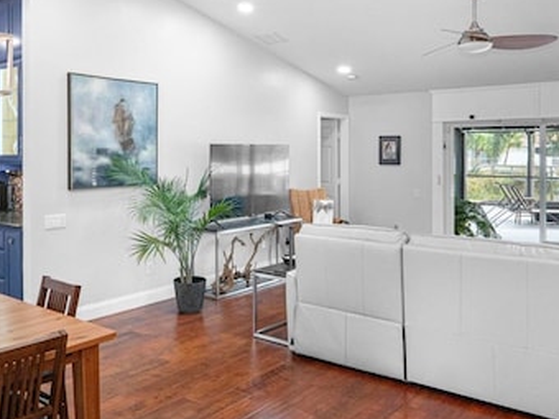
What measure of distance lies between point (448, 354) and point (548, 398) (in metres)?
0.55

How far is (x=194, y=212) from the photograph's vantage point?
6.10m

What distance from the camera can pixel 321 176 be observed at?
27.8ft

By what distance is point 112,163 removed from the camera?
5.11 meters

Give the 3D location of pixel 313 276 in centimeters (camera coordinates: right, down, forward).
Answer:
(22, 46, 419)

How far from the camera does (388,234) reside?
3.93 meters

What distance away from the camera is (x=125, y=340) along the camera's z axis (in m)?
4.64

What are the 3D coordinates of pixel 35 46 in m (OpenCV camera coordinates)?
(-2.01, -1.33, 4.52)

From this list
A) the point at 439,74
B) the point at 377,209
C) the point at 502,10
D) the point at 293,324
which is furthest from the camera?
the point at 377,209

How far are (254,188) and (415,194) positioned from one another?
107 inches

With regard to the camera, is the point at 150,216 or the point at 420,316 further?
the point at 150,216

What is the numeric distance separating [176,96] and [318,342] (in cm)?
293

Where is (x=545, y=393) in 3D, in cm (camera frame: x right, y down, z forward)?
(144, 99, 345)

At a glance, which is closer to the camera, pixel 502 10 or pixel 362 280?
pixel 362 280

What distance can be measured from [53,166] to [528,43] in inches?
156

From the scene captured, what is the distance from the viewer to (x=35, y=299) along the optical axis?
4666 millimetres

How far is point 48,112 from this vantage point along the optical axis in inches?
183

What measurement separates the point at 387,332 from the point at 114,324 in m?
2.40

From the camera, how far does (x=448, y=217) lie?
8200 millimetres

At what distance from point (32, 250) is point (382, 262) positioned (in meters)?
2.73

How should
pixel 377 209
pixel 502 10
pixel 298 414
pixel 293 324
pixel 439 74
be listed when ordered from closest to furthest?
pixel 298 414
pixel 293 324
pixel 502 10
pixel 439 74
pixel 377 209

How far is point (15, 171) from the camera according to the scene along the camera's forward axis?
17.0ft
